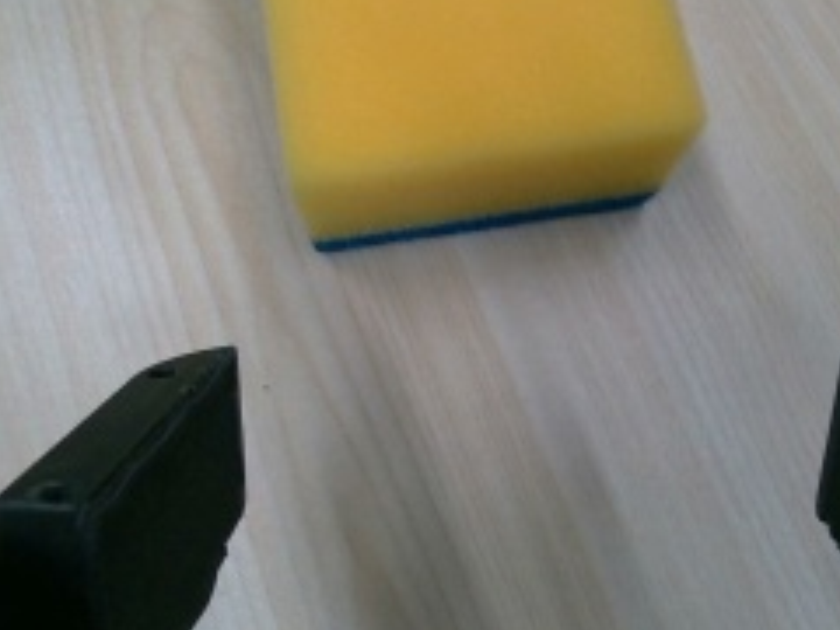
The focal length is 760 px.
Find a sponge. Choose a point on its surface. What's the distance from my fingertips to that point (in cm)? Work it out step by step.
Where the fingertips would meet: at (517, 376), depth ≈ 11.2 cm
Sponge: at (474, 61), depth ≈ 12.5 cm
Forward = object depth − fingertip depth = 12.5 − 11.2 = 1.3 cm
Right of the fingertips ≈ -0.6 cm
Down from the fingertips ≈ -5.1 cm
Straight-line distance = √(forward² + right² + down²) = √(1.3² + (-0.6)² + (-5.1)²) = 5.3 cm
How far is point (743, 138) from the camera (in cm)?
16.2
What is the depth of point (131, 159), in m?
0.15
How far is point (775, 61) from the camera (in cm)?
16.6
